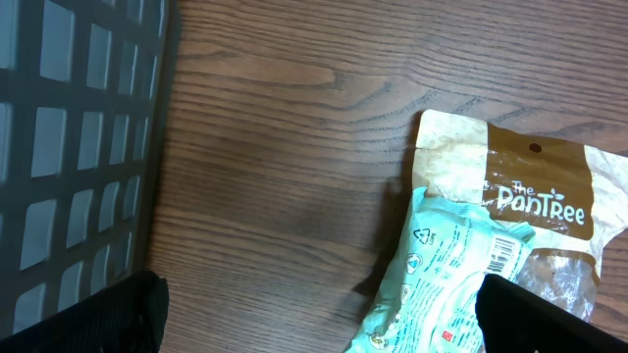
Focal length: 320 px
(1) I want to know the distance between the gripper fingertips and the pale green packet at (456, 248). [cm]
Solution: 11.8cm
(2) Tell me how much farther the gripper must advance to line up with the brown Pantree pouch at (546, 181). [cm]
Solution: 10.4cm
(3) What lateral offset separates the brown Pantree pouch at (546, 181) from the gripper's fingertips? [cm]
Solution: 14.3cm right
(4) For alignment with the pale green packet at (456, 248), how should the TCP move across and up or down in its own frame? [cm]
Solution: 8.1cm right, 4.4cm down
